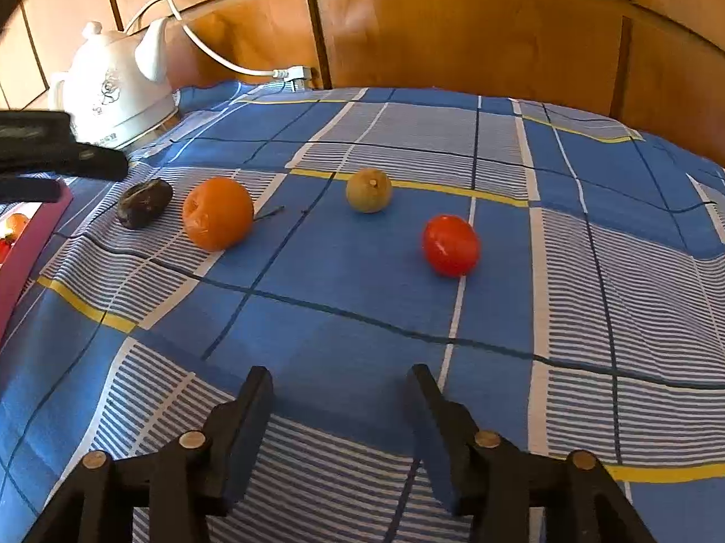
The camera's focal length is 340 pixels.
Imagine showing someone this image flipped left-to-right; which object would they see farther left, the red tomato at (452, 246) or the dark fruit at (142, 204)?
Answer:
the red tomato
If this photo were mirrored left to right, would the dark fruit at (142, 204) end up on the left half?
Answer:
no
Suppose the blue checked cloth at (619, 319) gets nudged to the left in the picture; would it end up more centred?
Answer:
yes
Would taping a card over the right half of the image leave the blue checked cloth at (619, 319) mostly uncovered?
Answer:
no
